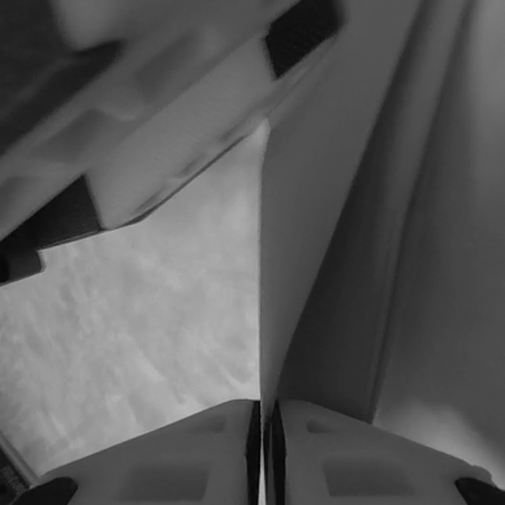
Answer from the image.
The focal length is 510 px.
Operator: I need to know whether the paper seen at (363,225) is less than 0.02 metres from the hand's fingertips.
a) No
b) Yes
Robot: a)
